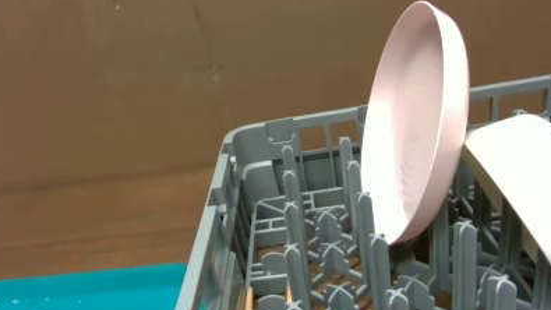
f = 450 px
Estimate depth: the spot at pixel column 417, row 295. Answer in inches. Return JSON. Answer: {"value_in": 12.2}
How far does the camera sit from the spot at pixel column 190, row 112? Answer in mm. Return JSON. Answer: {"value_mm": 614}
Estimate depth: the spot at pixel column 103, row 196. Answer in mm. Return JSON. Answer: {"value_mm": 625}
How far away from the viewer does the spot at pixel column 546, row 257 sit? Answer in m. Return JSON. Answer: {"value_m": 0.238}
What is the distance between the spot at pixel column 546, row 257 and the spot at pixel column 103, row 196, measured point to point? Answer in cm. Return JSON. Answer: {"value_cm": 54.4}
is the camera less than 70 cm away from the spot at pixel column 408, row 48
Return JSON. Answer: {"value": true}
